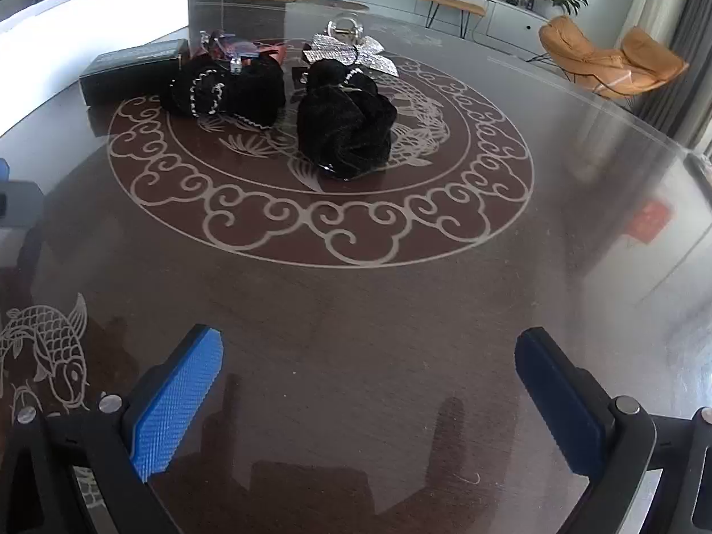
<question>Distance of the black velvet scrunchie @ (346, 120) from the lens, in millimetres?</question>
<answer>206 millimetres</answer>
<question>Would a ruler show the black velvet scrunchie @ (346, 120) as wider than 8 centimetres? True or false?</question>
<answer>False</answer>
